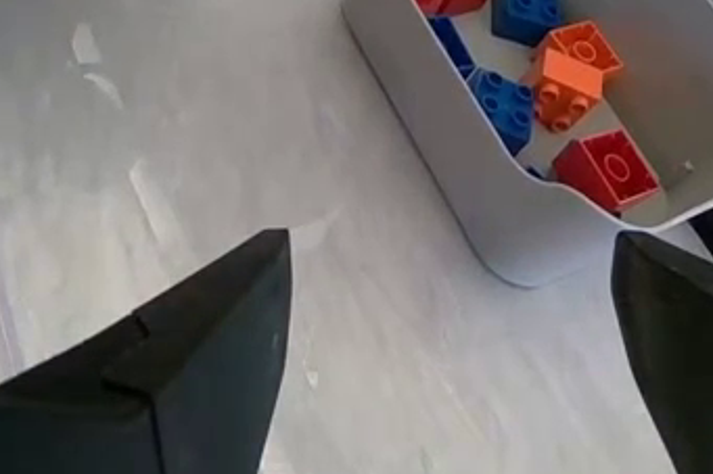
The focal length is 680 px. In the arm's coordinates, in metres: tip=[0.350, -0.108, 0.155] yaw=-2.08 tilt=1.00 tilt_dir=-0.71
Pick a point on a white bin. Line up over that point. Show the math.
White bin: at (699, 88)
Spot straight below the gripper: (276, 453)
Gap right in the picture ≈ 0.180 m
Gap up in the picture ≈ 0.167 m
Picture right, in the arm's axes = (cos(yaw), sin(yaw)) = (cos(-2.08), sin(-2.08)) = (-0.487, -0.873)
Picture up, in the arm's axes = (-sin(yaw), cos(yaw)) = (0.873, -0.487)
Move = gap right × picture right + gap up × picture up = 0.180 × (-0.487, -0.873) + 0.167 × (0.873, -0.487) = (0.058, -0.238) m
Target = tip + move = (0.350, -0.108) + (0.058, -0.238) = (0.408, -0.346) m
Distance to move = √(0.058² + (-0.238)²) = 0.245 m
Lined up before the move (within 0.02 m)? 0.245 ≥ 0.02, so no
